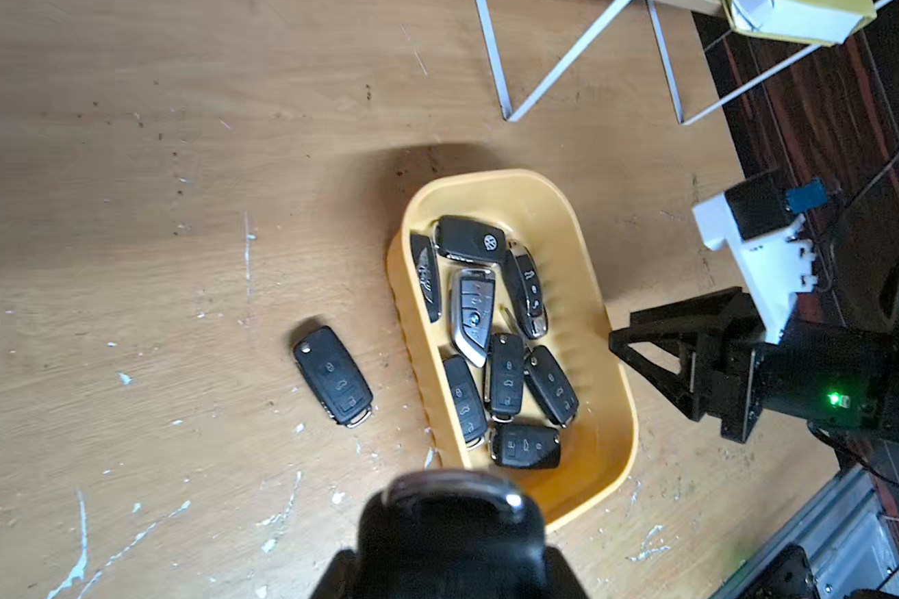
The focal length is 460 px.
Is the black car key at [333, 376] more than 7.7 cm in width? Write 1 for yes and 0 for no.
0

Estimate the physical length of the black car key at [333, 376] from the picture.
Approximately 6.9 cm

